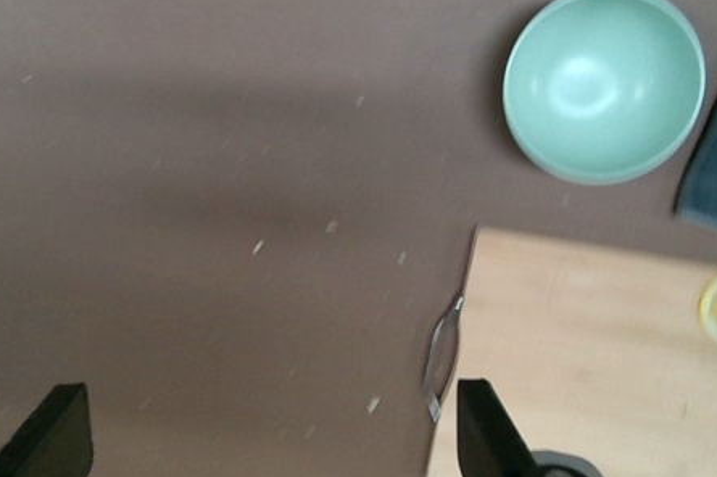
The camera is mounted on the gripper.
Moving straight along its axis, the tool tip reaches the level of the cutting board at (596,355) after 323 millimetres.
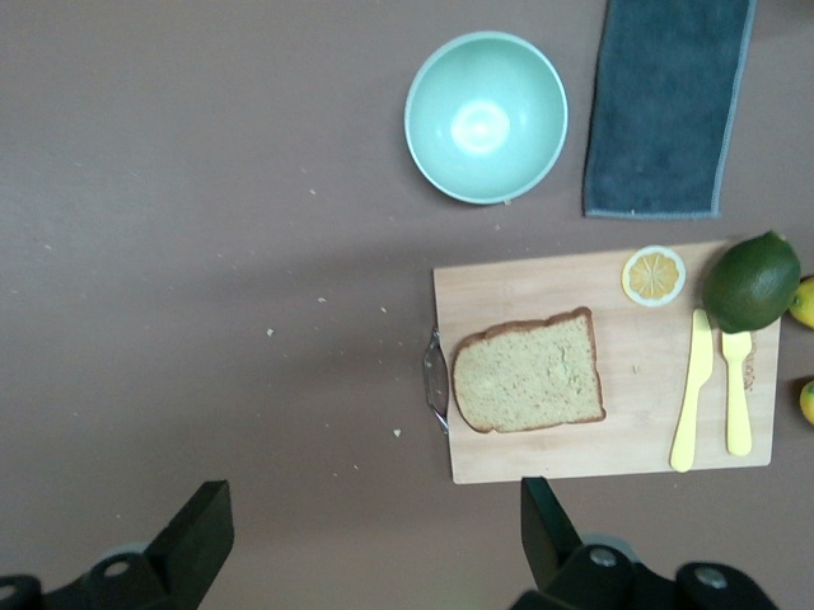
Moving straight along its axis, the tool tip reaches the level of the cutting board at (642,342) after 317 millimetres.
